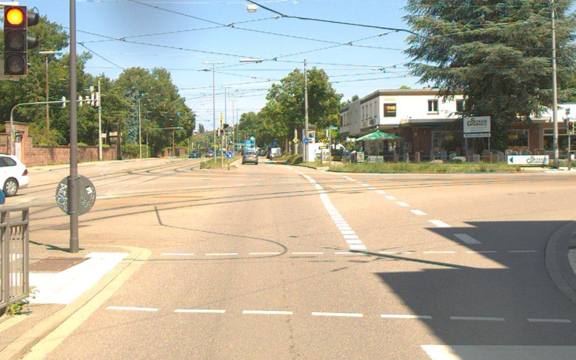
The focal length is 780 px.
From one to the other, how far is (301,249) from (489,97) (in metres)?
52.6

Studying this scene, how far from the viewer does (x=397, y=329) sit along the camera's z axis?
6.98m

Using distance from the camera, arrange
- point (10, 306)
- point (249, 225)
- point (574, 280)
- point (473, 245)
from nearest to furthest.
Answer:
1. point (10, 306)
2. point (574, 280)
3. point (473, 245)
4. point (249, 225)

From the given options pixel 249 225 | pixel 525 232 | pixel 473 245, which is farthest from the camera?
pixel 249 225

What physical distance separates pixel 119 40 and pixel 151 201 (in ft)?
22.2

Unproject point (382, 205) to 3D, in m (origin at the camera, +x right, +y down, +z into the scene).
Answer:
(2.60, 0.67, 21.46)

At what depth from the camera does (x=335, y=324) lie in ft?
22.9

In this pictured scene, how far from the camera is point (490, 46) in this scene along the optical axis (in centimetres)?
5911

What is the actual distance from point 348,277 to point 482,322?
8.43 ft

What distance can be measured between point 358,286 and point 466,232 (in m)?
6.02

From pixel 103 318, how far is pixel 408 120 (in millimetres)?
66967

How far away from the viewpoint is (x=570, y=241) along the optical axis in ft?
41.9

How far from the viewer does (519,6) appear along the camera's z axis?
197 feet

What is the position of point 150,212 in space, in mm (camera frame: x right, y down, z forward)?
(-3399, 775, 19239)

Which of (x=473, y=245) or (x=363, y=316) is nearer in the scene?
(x=363, y=316)

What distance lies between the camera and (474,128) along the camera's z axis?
63501 millimetres

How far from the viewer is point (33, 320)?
686cm

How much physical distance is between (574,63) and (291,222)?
166ft

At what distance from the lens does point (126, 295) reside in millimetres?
8507

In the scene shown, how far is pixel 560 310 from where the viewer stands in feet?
25.6

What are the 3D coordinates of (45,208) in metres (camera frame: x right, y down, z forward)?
(-6.69, 0.75, 21.47)

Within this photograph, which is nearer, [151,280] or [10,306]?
[10,306]

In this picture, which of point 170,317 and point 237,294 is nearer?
point 170,317
